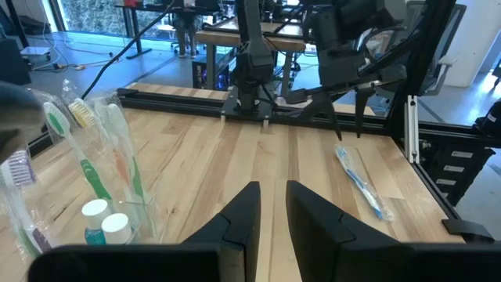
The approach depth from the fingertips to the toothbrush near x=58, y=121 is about 122 mm.
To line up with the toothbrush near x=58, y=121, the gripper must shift left.
